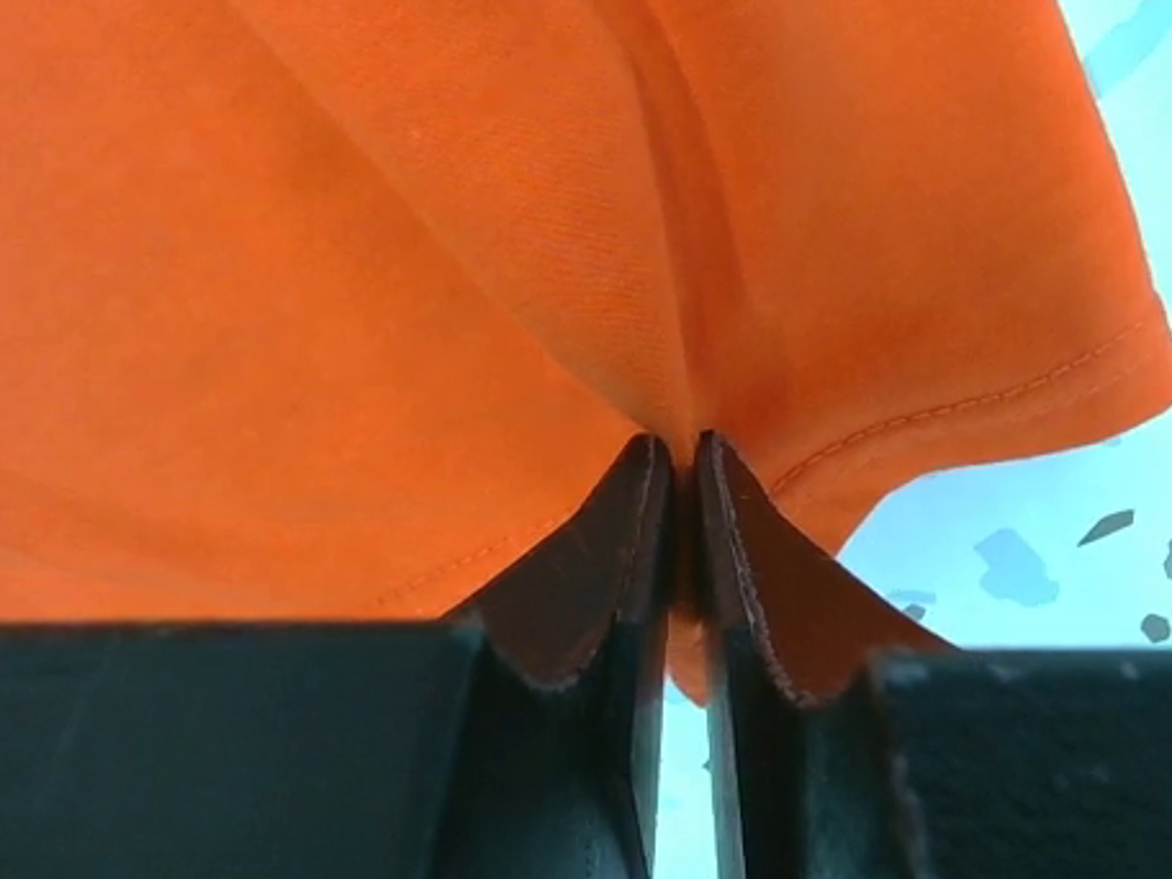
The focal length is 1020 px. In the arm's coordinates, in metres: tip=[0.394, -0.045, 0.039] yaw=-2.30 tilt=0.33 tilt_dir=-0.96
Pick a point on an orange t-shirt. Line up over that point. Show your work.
Orange t-shirt: pixel (386, 109)
Going straight down, the gripper lands at: (678, 451)
Gap right in the image ≈ -0.041 m
Gap up in the image ≈ 0.045 m
Image right, in the arm's axes = (cos(yaw), sin(yaw)) = (cos(-2.30), sin(-2.30)) = (-0.666, -0.746)
Image up, in the arm's axes = (-sin(yaw), cos(yaw)) = (0.746, -0.666)
Move = gap right × image right + gap up × image up = -0.041 × (-0.666, -0.746) + 0.045 × (0.746, -0.666) = (0.061, 0.001) m
Target = tip + move = (0.394, -0.045) + (0.061, 0.001) = (0.455, -0.044) m
Length of the move = √(0.061² + 0.001²) = 0.061 m
Lined up already (within 0.02 m)? 0.061 ≥ 0.02, so no
